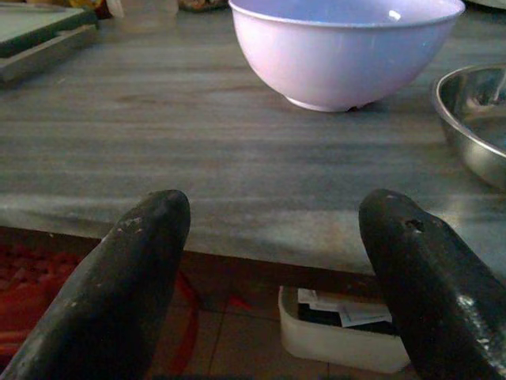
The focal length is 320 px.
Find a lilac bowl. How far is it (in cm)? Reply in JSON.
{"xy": [340, 47], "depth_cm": 15.9}
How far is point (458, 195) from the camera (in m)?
0.155
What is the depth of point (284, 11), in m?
0.235
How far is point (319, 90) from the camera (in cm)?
18.6
